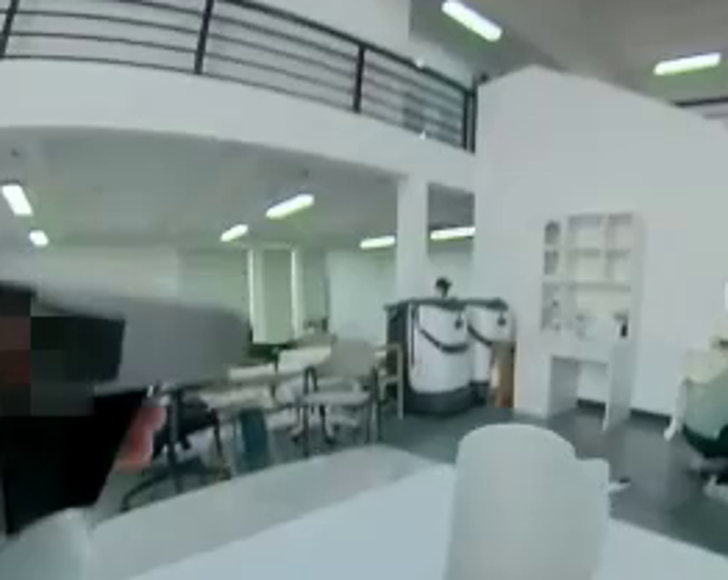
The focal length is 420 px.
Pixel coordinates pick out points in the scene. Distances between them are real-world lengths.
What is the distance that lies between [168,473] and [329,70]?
333.7 cm

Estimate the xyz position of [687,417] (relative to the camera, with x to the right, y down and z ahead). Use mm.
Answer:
(1724, 632, 1742)

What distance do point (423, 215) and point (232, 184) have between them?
2.154 m

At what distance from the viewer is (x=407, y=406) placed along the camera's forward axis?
347.5 centimetres

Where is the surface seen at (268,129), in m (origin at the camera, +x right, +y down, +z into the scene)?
(-0.765, -1.241, 3.438)

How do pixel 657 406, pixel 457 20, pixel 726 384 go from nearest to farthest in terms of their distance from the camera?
pixel 726 384 < pixel 657 406 < pixel 457 20

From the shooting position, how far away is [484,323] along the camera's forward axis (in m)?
3.746

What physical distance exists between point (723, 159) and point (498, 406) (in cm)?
280.4

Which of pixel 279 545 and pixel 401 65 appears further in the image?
pixel 401 65

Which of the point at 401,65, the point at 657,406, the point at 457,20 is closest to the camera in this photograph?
the point at 657,406

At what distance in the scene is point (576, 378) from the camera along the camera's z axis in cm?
337.3

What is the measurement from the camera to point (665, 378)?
8.915ft

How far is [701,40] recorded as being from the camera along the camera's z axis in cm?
478.9

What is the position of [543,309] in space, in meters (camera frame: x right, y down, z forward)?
(1.617, 0.132, 3.653)

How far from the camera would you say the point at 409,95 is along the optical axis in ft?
14.138

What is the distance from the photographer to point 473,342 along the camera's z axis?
12.110 feet

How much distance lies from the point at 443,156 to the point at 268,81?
1.757 m

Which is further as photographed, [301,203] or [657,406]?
[301,203]

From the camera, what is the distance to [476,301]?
3.804 metres

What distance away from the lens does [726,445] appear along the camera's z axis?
147.5 cm

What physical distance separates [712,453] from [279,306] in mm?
6967

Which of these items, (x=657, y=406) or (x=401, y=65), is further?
(x=401, y=65)

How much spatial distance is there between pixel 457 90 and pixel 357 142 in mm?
1607
